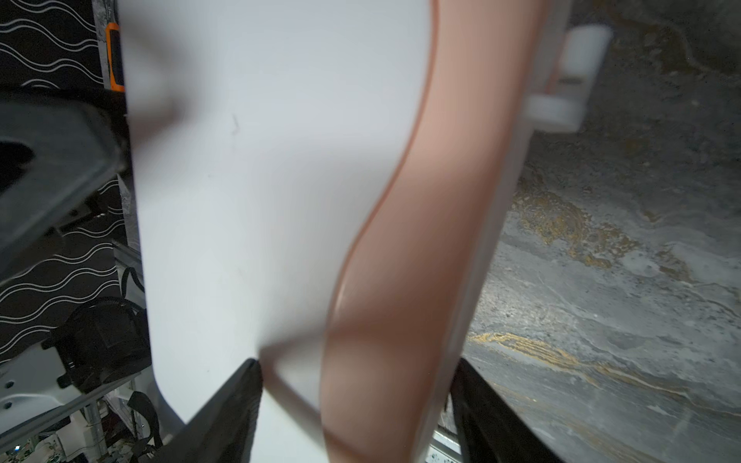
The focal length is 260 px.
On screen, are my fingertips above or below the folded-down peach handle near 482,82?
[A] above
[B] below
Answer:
B
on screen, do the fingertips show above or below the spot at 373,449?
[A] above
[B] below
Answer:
A
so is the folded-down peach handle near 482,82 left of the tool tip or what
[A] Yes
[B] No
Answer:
B
